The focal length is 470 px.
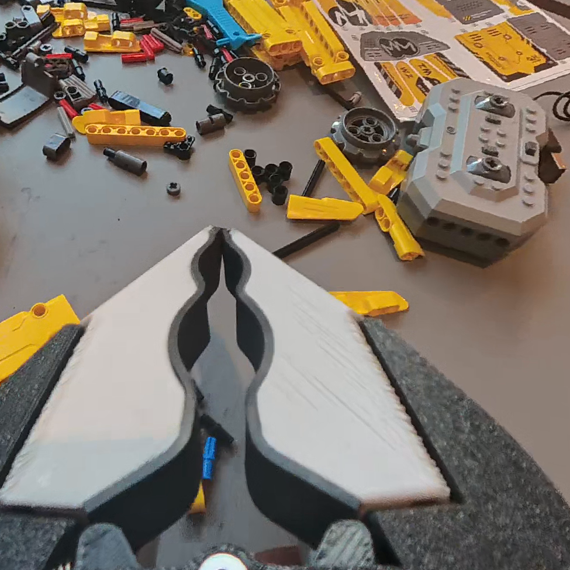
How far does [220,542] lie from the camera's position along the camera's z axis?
16.9 centimetres

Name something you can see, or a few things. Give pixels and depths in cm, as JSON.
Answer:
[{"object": "grey battery box", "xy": [473, 163], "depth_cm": 23.8}, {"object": "sticker sheet", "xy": [455, 30], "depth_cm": 36.4}, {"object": "thin black axle", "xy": [303, 239], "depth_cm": 24.0}]

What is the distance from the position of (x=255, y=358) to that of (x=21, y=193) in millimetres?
189

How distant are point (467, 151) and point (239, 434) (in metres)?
0.172

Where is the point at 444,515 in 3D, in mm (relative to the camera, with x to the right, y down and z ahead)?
(21, 31, 66)

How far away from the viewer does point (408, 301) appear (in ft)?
0.775

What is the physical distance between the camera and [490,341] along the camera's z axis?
0.764 ft

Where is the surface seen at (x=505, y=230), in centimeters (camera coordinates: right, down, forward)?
(9.8, -2.5, 22.9)

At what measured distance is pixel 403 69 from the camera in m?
0.324

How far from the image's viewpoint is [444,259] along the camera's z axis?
0.830 feet

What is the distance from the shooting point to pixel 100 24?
0.985 ft

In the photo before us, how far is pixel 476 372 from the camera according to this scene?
0.732ft

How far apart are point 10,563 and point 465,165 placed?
236mm

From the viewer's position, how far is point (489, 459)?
7.4 centimetres

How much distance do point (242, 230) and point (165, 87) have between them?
0.118m
